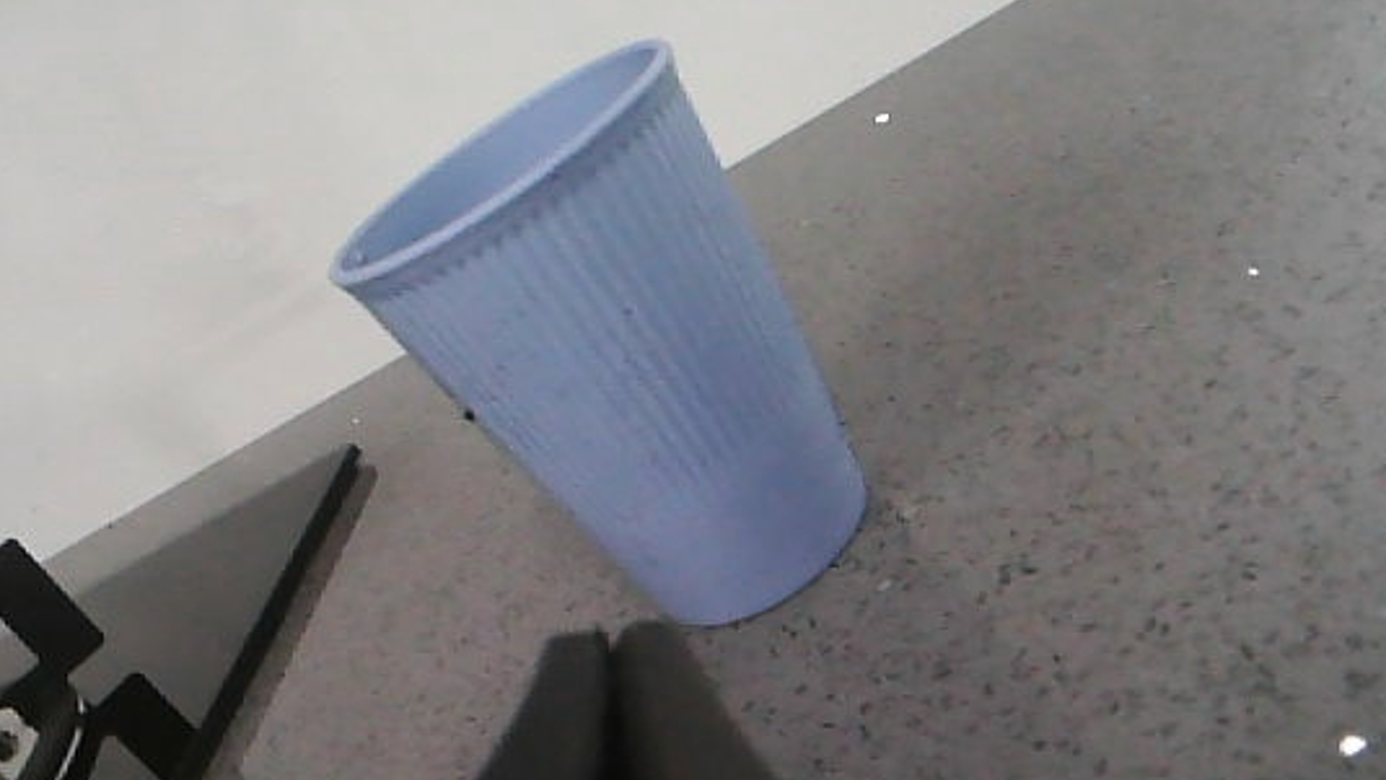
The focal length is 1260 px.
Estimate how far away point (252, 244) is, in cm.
59.1
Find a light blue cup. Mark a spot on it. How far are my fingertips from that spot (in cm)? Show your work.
Where the fingertips would meet: at (633, 721), depth: about 11.7 cm
Light blue cup: at (604, 338), depth: about 23.0 cm
Ahead = object depth - fingertip depth = 23.0 - 11.7 = 11.3 cm
Right of the fingertips: about -0.5 cm
Down from the fingertips: about -3.9 cm
Total distance = sqrt(ahead^2 + right^2 + down^2) = sqrt(11.3^2 + (-0.5)^2 + (-3.9)^2) = 12.0 cm
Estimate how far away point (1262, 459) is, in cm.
22.0
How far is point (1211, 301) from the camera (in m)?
0.268
